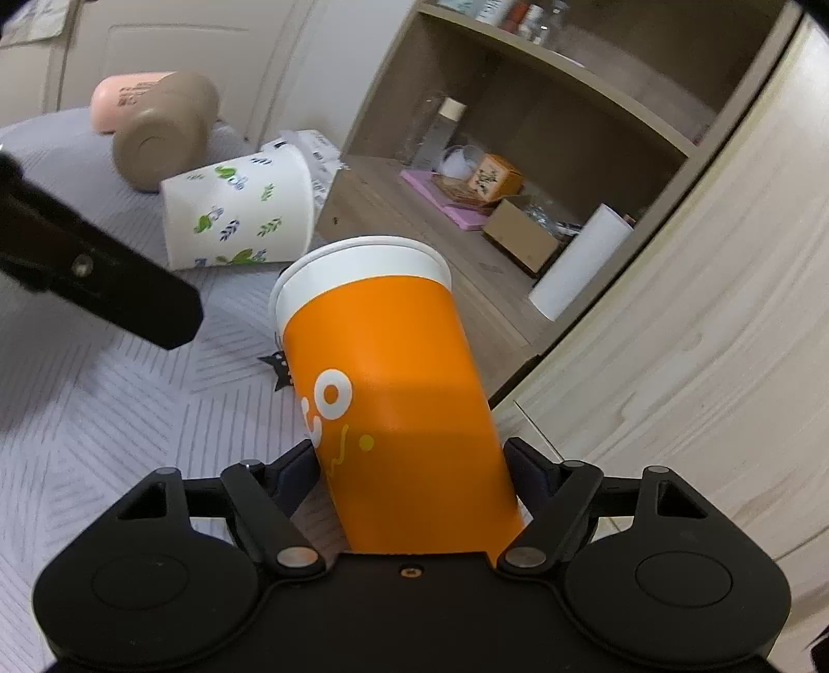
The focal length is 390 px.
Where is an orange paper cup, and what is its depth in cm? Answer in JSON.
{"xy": [398, 419], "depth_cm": 11.7}
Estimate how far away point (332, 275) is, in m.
0.134
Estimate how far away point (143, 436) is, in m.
0.131
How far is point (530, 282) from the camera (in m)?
0.573
